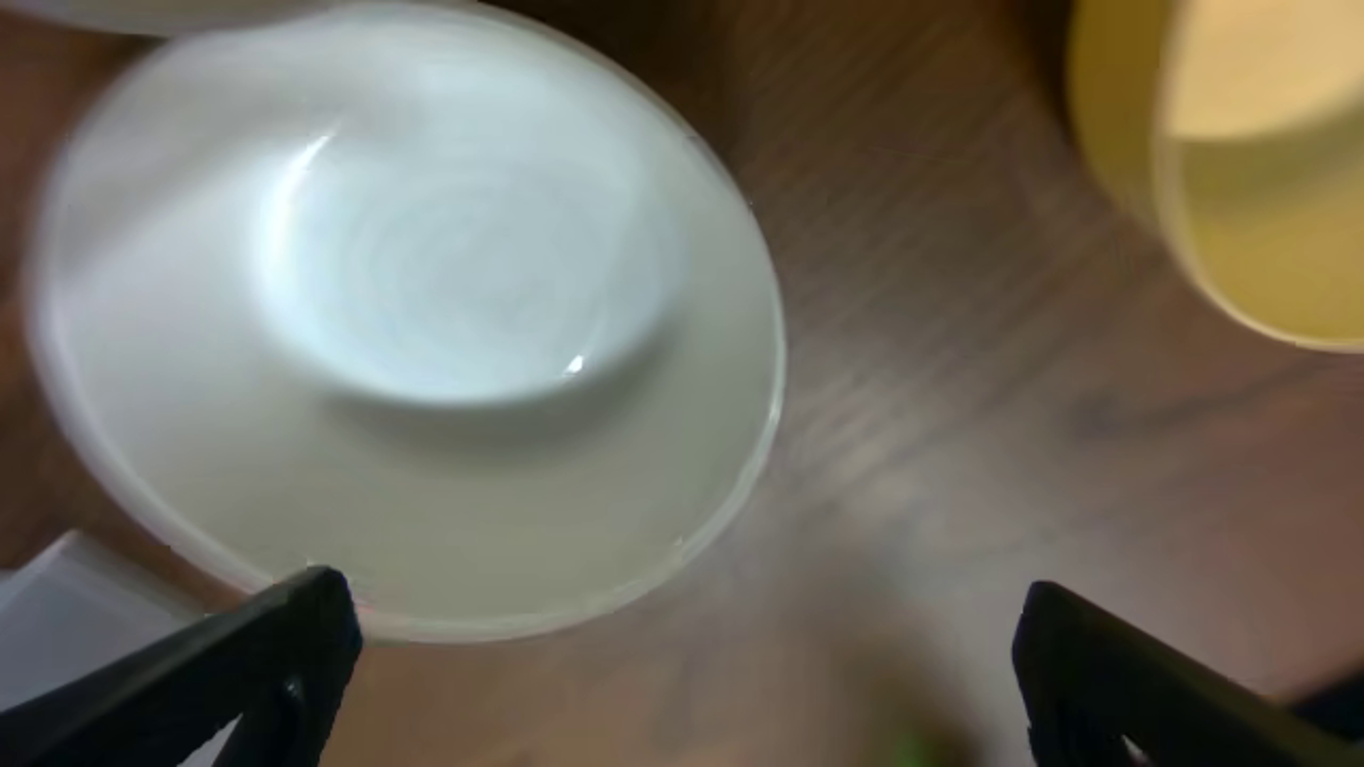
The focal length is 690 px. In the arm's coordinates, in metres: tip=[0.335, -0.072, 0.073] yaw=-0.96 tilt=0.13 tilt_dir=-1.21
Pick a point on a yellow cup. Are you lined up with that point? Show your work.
Yellow cup: at (1237, 171)
Where the gripper would land: (633, 366)
Error right in the picture ≈ 0.142 m
Error up in the picture ≈ 0.047 m
Picture right, in the arm's axes = (cos(yaw), sin(yaw)) = (cos(-0.96), sin(-0.96)) = (0.574, -0.819)
Picture up, in the arm's axes = (-sin(yaw), cos(yaw)) = (0.819, 0.574)
Move = error right × picture right + error up × picture up = 0.142 × (0.574, -0.819) + 0.047 × (0.819, 0.574) = (0.120, -0.089) m
Target = tip + move = (0.335, -0.072) + (0.120, -0.089) = (0.455, -0.161) m
Length of the move = √(0.120² + (-0.089)²) = 0.149 m
Lined up (within 0.02 m)? 0.149 ≥ 0.02, so no
